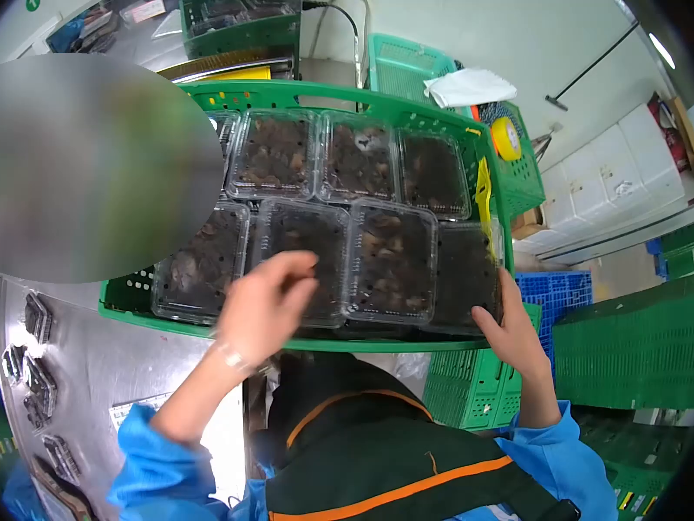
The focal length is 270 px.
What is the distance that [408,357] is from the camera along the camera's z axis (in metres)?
1.364

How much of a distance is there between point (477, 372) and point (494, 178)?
0.897 metres

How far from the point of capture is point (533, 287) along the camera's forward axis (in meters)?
1.494

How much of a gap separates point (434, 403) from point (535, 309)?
2.278ft

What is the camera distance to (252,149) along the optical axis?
36.5 centimetres

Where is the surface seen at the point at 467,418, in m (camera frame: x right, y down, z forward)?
(0.538, 0.686, 0.925)

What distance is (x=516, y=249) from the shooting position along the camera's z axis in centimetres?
153.0

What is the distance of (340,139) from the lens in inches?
15.27

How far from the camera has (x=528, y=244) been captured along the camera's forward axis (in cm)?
144.3

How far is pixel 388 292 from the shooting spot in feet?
1.189

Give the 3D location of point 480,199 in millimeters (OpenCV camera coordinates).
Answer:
(251, -113, 445)

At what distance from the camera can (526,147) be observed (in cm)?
72.7

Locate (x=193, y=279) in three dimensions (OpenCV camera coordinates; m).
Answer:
(-0.203, 0.026, 0.311)

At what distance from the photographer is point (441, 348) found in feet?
0.996

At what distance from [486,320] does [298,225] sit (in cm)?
28.3
